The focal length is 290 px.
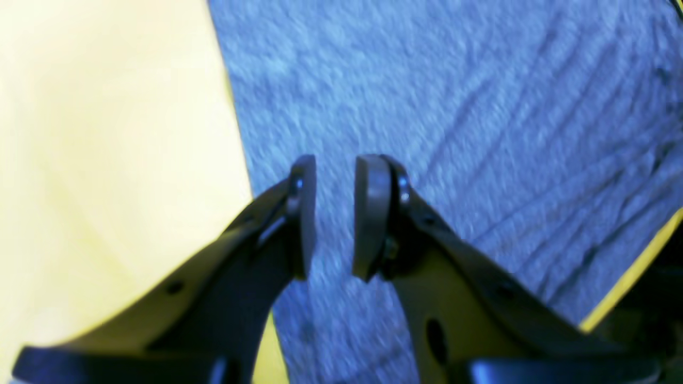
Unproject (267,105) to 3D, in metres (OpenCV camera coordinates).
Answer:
(-0.047, -0.054, 0.173)

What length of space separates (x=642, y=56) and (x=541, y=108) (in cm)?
16.0

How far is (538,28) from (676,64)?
0.689 feet

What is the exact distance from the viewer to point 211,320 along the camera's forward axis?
0.061 metres

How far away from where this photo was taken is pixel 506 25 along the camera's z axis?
23.3 cm

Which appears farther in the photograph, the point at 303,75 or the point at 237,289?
the point at 303,75

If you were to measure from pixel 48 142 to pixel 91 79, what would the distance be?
0.037 meters

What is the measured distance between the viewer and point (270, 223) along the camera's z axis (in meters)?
0.086

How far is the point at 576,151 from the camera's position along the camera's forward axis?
0.253 meters

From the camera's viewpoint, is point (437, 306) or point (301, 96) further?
point (301, 96)

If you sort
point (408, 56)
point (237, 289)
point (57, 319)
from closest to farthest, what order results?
point (237, 289)
point (57, 319)
point (408, 56)

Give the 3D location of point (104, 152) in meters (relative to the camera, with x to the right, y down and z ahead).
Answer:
(-0.124, -0.022, 0.146)

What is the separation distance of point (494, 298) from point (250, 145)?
148 millimetres

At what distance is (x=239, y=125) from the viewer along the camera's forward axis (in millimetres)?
167

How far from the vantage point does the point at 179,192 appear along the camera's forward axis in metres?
0.156

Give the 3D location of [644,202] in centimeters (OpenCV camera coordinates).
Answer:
(29.1, 0.7, 27.9)

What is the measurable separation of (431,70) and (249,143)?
0.453 ft

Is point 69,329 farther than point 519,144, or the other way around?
point 519,144

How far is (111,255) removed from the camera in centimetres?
14.6

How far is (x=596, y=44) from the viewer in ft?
0.886

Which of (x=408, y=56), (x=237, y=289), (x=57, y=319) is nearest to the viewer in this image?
(x=237, y=289)

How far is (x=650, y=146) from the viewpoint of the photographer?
289 millimetres

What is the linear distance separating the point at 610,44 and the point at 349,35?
10.63 inches
